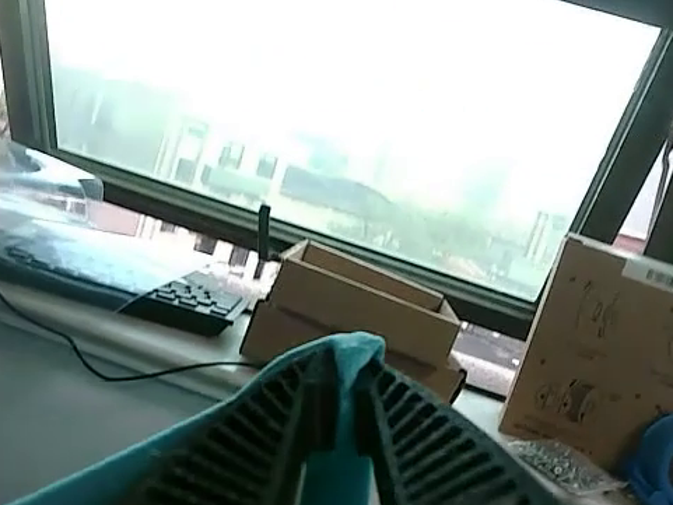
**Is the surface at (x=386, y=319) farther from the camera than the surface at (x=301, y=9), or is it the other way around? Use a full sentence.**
Of the surface at (x=386, y=319) and the surface at (x=301, y=9), the one with the larger depth is the surface at (x=301, y=9).

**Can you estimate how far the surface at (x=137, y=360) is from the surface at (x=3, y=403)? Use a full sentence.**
distance from the surface at (x=3, y=403) to the surface at (x=137, y=360) is roughly 10.9 centimeters

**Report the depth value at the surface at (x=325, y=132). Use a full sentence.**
In camera coordinates, the surface at (x=325, y=132) has a depth of 90.9 centimeters.

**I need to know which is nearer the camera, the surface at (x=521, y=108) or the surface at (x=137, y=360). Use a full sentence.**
Out of the surface at (x=521, y=108) and the surface at (x=137, y=360), closest to the camera is the surface at (x=137, y=360).

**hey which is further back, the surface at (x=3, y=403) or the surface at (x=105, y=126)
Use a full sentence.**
Between the surface at (x=3, y=403) and the surface at (x=105, y=126), the more distant from the lens is the surface at (x=105, y=126).

